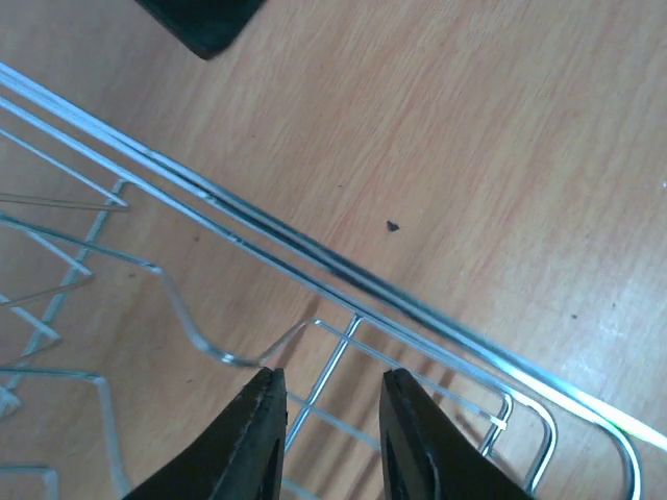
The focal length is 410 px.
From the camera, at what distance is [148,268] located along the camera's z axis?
190 mm

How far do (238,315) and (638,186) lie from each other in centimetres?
18.0

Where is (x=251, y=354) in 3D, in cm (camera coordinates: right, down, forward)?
(-3.5, 4.8, 18.3)

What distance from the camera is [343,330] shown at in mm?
179

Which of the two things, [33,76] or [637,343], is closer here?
[637,343]

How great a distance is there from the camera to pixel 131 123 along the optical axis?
0.636 ft

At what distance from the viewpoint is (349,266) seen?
0.180 metres

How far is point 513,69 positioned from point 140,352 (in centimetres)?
21.1

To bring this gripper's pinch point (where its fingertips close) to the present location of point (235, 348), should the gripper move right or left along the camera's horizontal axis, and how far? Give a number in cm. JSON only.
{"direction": "left", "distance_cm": 4.4}

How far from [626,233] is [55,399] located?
0.876 feet

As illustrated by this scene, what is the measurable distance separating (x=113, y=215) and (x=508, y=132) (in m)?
0.184

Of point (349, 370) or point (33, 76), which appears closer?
point (349, 370)

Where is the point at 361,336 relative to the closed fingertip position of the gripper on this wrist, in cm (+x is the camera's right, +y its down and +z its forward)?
(1.3, 0.6, 8.3)

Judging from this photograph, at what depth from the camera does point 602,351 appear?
6.60 inches

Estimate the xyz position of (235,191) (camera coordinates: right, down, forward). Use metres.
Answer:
(-0.044, -0.026, 0.187)

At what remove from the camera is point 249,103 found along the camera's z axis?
0.188 metres

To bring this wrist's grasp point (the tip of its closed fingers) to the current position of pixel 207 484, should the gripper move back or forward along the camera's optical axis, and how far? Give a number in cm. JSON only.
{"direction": "back", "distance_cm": 4.4}

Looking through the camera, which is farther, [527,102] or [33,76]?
[33,76]

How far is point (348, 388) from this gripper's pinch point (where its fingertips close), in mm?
88

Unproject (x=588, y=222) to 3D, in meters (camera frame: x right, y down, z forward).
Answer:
(0.109, -0.010, 0.171)

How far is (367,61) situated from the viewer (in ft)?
0.601

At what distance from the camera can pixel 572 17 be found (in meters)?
0.175

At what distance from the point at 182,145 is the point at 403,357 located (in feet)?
0.458

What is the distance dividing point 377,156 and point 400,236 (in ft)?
0.121

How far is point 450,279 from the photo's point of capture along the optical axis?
175 millimetres
